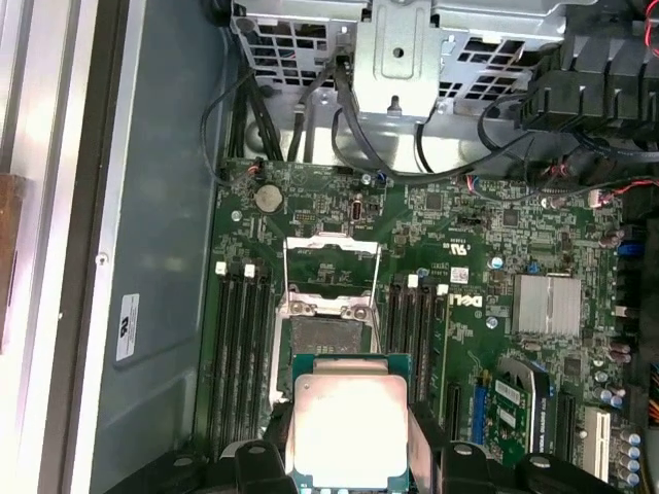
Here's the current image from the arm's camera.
**Question:** What's the camera's distance to the small heatsink? Round it. If it isn't there, say "skip".
**Answer:** Approx. 29 centimetres.

**Question:** Which has the lower depth value, pixel x=583, y=417 or the cpu? If it isn't there, say "skip".
**Answer:** The cpu.

**Question:** Give the pixel coordinates of a socket. If it isn't there, say "skip".
**Answer:** x=324, y=333

**Question:** What is the distance between the camera and pixel x=421, y=300? Round it.
**Answer:** Approx. 29 centimetres.

